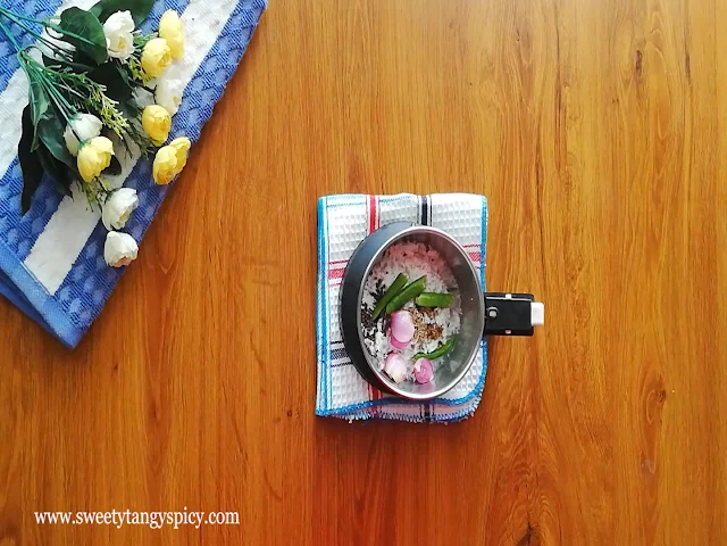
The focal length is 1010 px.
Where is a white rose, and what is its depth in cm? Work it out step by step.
Pixel: (119, 35)
Endpoints: (119, 11), (119, 58)
Size in pixels = 58 − 11 = 47 px
Actual size ≈ 3.2 cm
Distance from the camera = focal length × actual size / size in pixels = 1010 × 3.2 / 47 = 68.8 cm
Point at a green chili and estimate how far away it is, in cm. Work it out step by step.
Pixel: (390, 295)
Endpoints: (372, 317), (404, 275)
Size in pixels = √((404 − 372)² + (317 − 275)²) = 53 px
Actual size ≈ 4.0 cm
Distance from the camera = focal length × actual size / size in pixels = 1010 × 4.0 / 53 = 76.2 cm
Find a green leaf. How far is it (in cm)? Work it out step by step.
Pixel: (28, 162)
Endpoints: (27, 106), (28, 209)
Size in pixels = √((28 − 27)² + (209 − 106)²) = 103 px
Actual size ≈ 7.3 cm
Distance from the camera = focal length × actual size / size in pixels = 1010 × 7.3 / 103 = 71.6 cm
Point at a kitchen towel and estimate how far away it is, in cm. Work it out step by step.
Pixel: (332, 266)
Endpoints: (377, 416), (398, 196)
Size in pixels = √((398 − 377)² + (416 − 196)²) = 221 px
Actual size ≈ 16.9 cm
Distance from the camera = focal length × actual size / size in pixels = 1010 × 16.9 / 221 = 77.2 cm
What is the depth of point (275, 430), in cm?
77.7
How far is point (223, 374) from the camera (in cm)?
77.3
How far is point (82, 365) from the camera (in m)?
0.763
